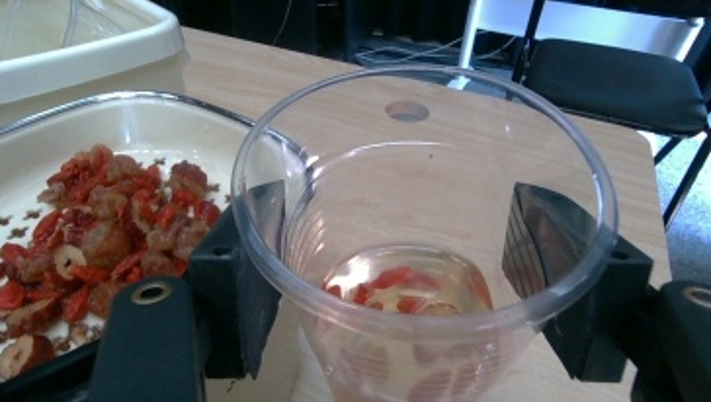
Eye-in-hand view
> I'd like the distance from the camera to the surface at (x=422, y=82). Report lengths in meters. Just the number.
0.110
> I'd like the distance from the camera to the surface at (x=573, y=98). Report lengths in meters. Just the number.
0.895
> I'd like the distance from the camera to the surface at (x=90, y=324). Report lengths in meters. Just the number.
0.141
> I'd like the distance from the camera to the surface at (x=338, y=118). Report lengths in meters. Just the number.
0.114
